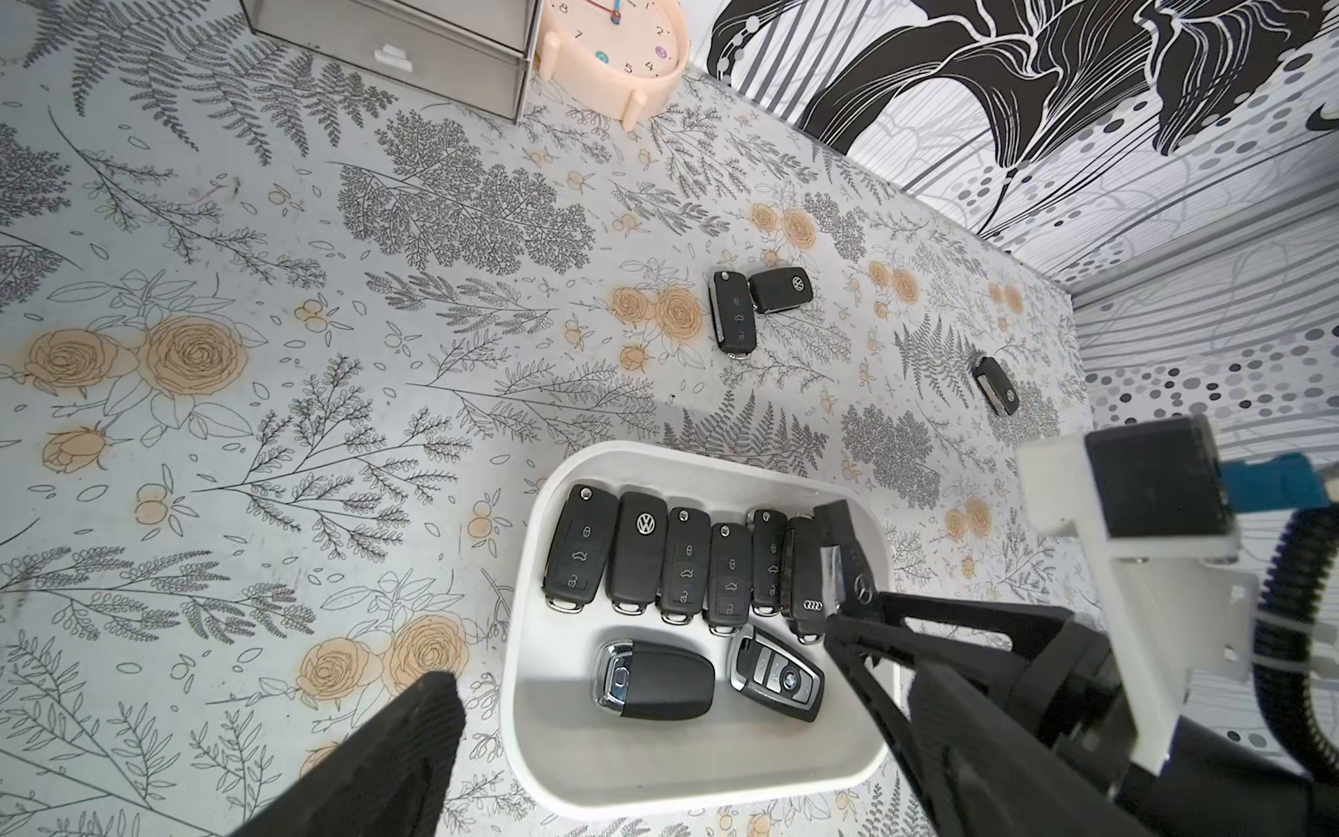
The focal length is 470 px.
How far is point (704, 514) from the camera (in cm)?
32.3
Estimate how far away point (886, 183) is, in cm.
58.2
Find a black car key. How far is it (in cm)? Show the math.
Position in the image: (583, 536)
Edge pixels: (552, 542), (607, 557)
Apparent span = √((607 - 552)² + (557 - 542)²) = 57 px
True span ≈ 3.4 cm
Distance from the camera = focal length · true span / apparent span = 470 · 3.4 / 57 = 28.0 cm
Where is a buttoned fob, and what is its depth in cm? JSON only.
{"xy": [732, 545], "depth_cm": 32.6}
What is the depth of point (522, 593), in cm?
21.6
